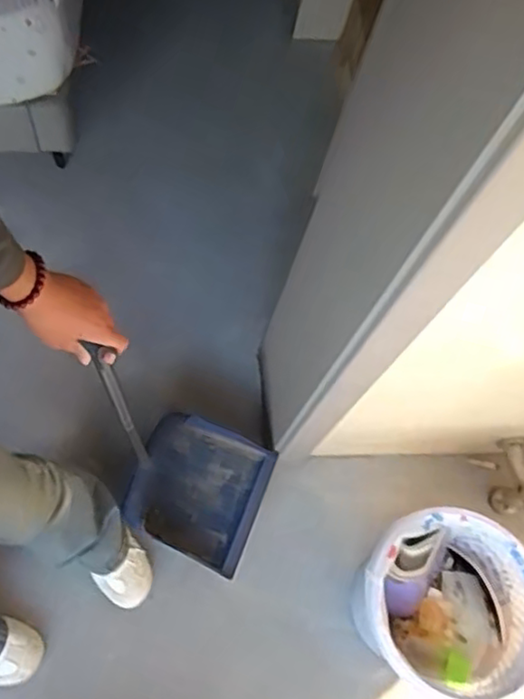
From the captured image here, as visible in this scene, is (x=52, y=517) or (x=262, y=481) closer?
(x=52, y=517)

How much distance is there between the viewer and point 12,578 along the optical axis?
116.6 cm

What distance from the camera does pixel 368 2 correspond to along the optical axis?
1595 mm

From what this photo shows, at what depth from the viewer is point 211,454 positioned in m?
1.285

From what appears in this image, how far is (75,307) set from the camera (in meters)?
0.624

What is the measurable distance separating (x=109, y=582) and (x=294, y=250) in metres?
0.803

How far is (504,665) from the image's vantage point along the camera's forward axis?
1111 millimetres

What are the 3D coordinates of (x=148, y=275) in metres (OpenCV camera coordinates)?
(-0.272, -0.178, 1.565)

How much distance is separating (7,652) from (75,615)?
0.132 m

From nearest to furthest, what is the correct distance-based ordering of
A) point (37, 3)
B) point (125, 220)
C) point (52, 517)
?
point (52, 517), point (37, 3), point (125, 220)

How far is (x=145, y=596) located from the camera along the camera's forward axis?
1.197m

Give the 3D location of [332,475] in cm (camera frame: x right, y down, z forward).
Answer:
(13.5, 24.9, 138.8)

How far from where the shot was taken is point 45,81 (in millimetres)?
1233

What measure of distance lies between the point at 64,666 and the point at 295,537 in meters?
0.479

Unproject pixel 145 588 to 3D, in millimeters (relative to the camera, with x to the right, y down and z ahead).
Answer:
(-209, 417, 1197)

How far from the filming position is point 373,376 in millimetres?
906

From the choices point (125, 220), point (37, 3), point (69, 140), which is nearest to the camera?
point (37, 3)

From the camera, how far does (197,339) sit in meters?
1.506

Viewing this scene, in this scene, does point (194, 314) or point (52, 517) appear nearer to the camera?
point (52, 517)

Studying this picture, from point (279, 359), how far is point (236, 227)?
346 mm

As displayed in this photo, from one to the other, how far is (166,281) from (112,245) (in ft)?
0.543

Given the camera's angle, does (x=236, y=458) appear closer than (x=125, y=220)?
Yes

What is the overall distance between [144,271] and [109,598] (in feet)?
2.384
